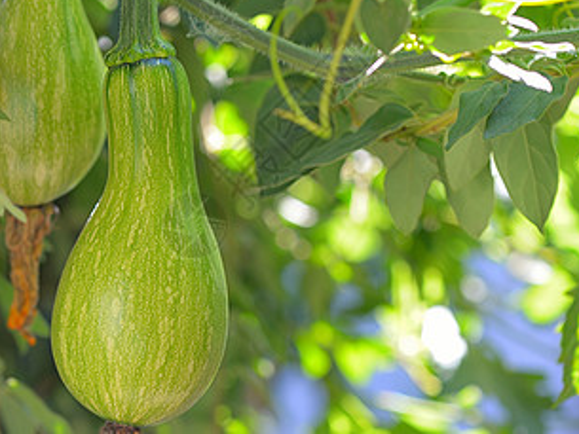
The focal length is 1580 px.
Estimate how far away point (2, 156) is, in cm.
88.1
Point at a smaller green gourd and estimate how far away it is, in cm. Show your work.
Pixel: (143, 262)
Edges: (135, 421), (158, 57)
Size in pixels = √((158 − 135)² + (421 − 57)²) = 365 px
Actual size ≈ 18.7 cm
Distance = focal length × actual size / size in pixels = 1580 × 18.7 / 365 = 80.9 cm
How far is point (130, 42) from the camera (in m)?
0.82
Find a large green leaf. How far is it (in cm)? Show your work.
Pixel: (319, 150)
Edges: (259, 173), (410, 112)
Size in pixels = √((410 − 259)² + (173 − 112)²) = 163 px
Actual size ≈ 9.7 cm
Distance = focal length × actual size / size in pixels = 1580 × 9.7 / 163 = 94.0 cm
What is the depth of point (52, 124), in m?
0.89
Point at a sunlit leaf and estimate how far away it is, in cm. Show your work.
Pixel: (528, 169)
Edges: (522, 127), (538, 228)
Size in pixels = √((538 − 522)² + (228 − 127)²) = 102 px
Actual size ≈ 5.8 cm
Distance = focal length × actual size / size in pixels = 1580 × 5.8 / 102 = 89.8 cm
